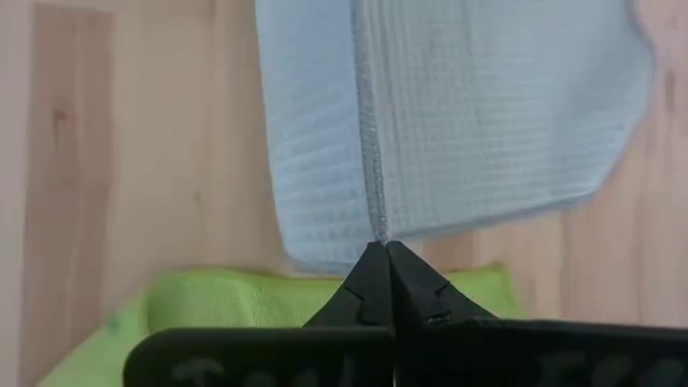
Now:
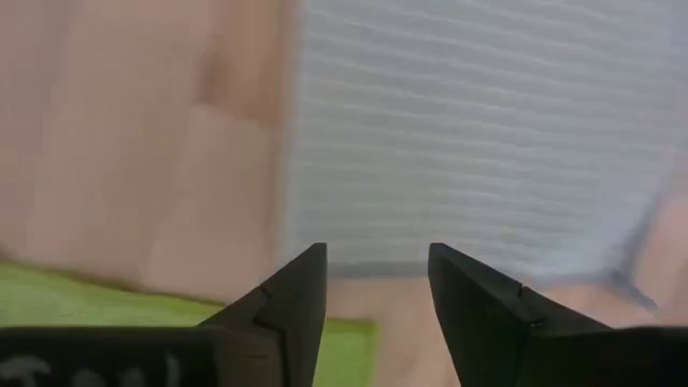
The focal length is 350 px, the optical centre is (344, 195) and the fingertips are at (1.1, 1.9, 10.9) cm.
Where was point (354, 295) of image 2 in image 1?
[485, 242]
